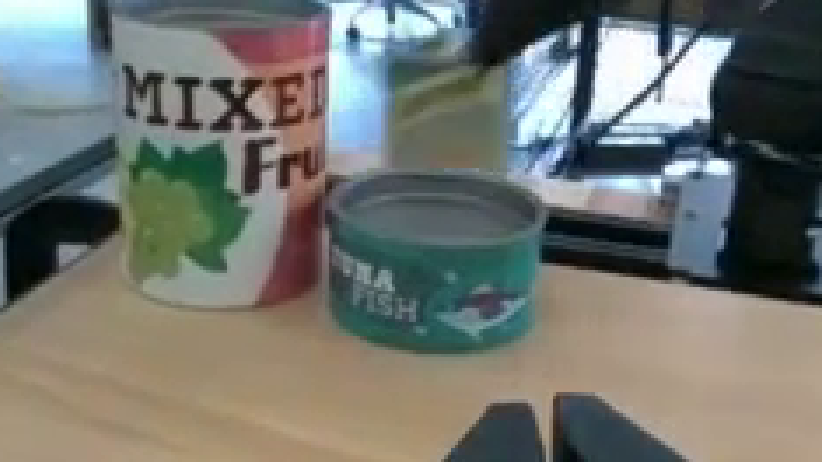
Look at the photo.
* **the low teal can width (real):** 5.8 cm
